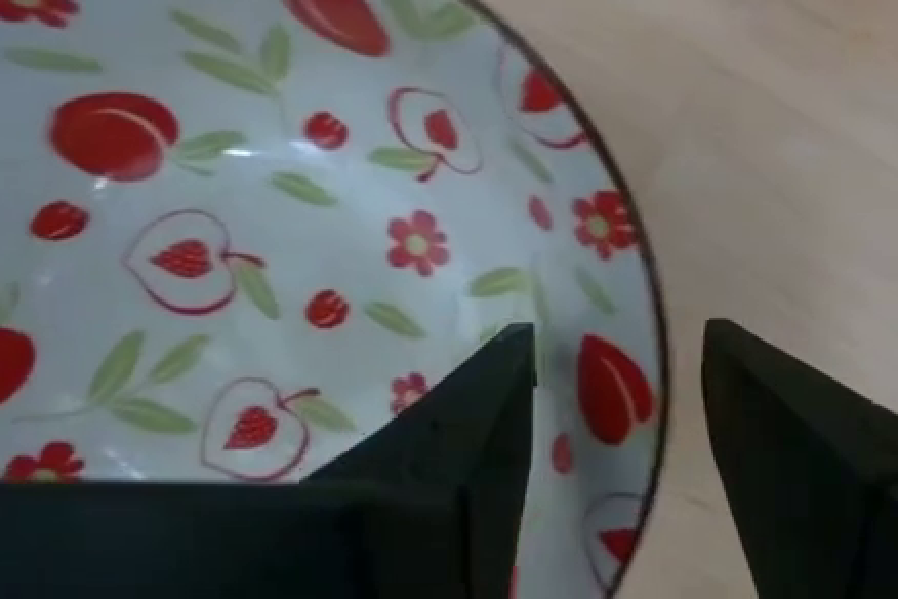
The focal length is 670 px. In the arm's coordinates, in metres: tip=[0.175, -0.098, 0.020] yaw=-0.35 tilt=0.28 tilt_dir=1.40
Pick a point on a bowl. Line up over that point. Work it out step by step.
Bowl: at (255, 177)
Going straight down, the gripper lands at: (610, 345)
Error right in the image ≈ -0.063 m
Error up in the image ≈ 0.028 m
Image right, in the arm's axes = (cos(yaw), sin(yaw)) = (cos(-0.35), sin(-0.35)) = (0.939, -0.343)
Image up, in the arm's axes = (-sin(yaw), cos(yaw)) = (0.343, 0.939)
Move = error right * image right + error up * image up = -0.063 * (0.939, -0.343) + 0.028 * (0.343, 0.939) = (-0.050, 0.048) m
Goal = tip + move = (0.175, -0.098) + (-0.050, 0.048) = (0.125, -0.050) m
Length of the move = sqrt((-0.050)^2 + 0.048^2) = 0.069 m
Lined up already (within 0.02 m)? 0.069 >= 0.02, so no
